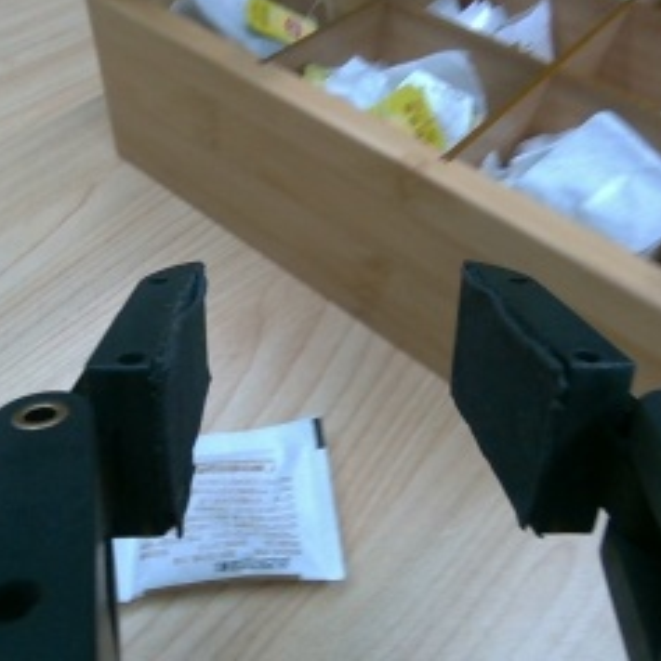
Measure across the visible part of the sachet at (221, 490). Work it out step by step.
True size ≈ 4.5 cm
Edges: (216, 433), (230, 578)
Size in the image = sqrt((230 - 216)^2 + (578 - 433)^2) = 146 px
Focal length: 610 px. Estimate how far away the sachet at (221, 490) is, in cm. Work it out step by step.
Depth = focal length * true size / size in the image = 610 * 4.5 / 146 = 18.8 cm
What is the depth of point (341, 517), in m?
0.182
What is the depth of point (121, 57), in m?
0.229
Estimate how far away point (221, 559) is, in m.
0.166
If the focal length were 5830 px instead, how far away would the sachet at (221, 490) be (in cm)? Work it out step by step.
Depth = focal length * true size / size in the image = 5830 * 4.5 / 146 = 179.7 cm
